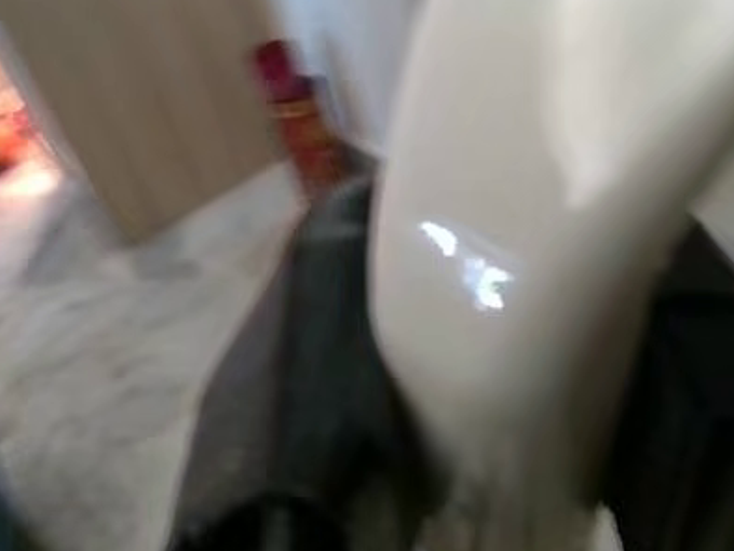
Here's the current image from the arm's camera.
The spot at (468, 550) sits 3.2 inches from the camera.
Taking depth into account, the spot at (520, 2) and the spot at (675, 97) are 0.9 inches apart.
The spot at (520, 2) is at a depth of 3.4 inches.
